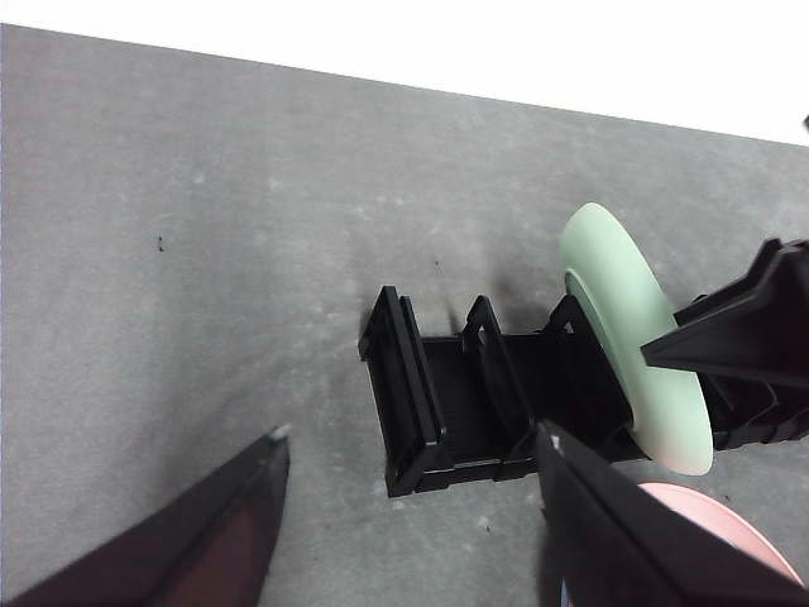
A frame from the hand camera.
Is the green plate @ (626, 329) to the gripper's left or to its right?
Right
Does the TCP fall short of the green plate after 0.1 m along its heading? Reply YES or NO.
YES
